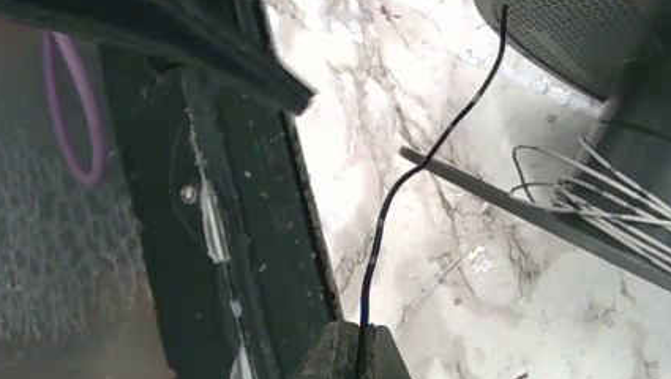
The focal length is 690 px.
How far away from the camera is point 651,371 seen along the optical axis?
324mm

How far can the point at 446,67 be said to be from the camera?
1.277ft

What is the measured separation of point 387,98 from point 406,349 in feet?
0.477

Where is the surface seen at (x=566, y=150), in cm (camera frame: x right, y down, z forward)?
(12.1, -2.0, 35.5)

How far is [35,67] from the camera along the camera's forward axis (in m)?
0.532

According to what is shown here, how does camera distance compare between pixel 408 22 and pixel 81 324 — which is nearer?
pixel 408 22

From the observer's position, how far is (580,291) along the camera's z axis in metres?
0.343

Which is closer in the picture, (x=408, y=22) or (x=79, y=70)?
(x=408, y=22)

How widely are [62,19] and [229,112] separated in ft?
1.103

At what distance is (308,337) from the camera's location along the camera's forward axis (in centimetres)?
41.2

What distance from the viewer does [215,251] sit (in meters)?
0.443

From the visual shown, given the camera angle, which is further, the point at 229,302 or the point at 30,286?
the point at 30,286

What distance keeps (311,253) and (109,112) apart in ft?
0.610

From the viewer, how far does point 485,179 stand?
0.372 m

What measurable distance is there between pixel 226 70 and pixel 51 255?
42.1cm

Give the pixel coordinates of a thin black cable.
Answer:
[376,245]

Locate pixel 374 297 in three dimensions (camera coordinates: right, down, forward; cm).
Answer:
(2.3, 6.3, 39.4)

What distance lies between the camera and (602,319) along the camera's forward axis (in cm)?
33.7
